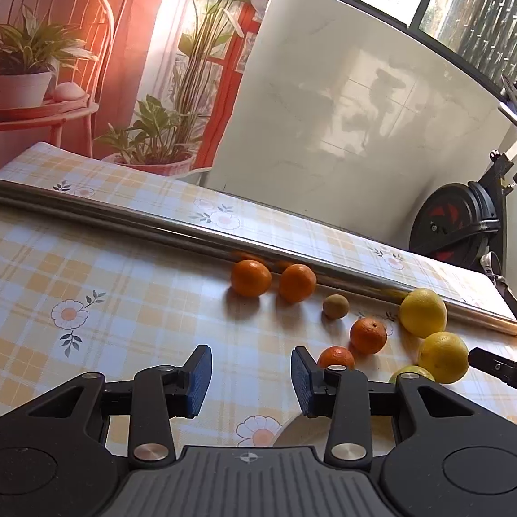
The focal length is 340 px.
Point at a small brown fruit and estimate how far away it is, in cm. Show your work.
Position in the image: (335, 305)
Endpoints: (322, 309), (349, 304)
Apparent size = √((349 − 322)² + (309 − 304)²) = 27 px
Physical size ≈ 2.9 cm
Depth = focal length × physical size ÷ apparent size = 340 × 2.9 ÷ 27 = 36.5 cm
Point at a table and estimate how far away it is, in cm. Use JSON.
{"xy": [9, 293], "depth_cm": 23.2}
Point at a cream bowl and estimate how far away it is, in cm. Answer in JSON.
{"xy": [295, 430], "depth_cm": 21.1}
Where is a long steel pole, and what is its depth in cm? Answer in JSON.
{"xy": [147, 233], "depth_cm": 32.9}
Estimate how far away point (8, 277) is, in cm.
24.2
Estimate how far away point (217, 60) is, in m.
0.882
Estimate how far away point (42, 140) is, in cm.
66.8
